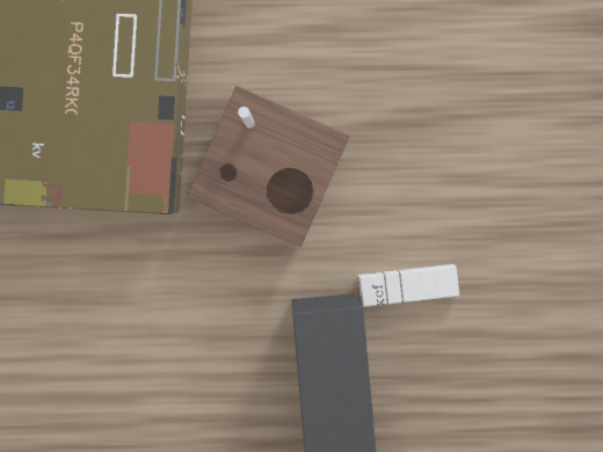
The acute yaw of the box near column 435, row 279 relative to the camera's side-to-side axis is 6 deg.
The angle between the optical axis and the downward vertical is 4 deg.
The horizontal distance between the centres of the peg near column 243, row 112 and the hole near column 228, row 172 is 3 cm.
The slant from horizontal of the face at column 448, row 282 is 0 deg.
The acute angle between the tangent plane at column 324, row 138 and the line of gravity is 90 deg.
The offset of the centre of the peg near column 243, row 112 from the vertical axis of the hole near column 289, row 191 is 5 cm.
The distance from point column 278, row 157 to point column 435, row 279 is 12 cm.
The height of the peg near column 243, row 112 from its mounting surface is 6 cm.
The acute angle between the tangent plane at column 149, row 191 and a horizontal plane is 0 deg.
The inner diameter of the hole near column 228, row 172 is 1 cm.
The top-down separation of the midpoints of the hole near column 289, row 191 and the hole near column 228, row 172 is 4 cm.
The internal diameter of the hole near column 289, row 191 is 3 cm.
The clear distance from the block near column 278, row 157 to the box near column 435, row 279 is 4 cm.
